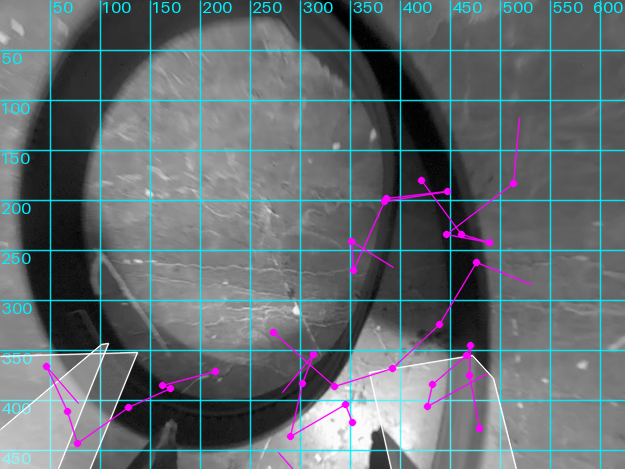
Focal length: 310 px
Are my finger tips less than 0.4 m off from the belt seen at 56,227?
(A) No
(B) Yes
(B)
